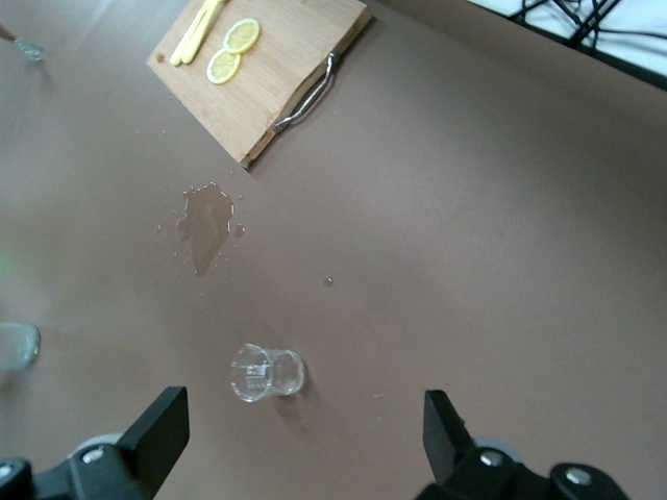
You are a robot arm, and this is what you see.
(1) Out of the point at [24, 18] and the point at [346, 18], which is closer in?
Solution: The point at [346, 18]
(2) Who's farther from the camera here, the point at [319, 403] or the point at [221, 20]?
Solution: The point at [221, 20]
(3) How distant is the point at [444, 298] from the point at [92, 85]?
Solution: About 0.791 m
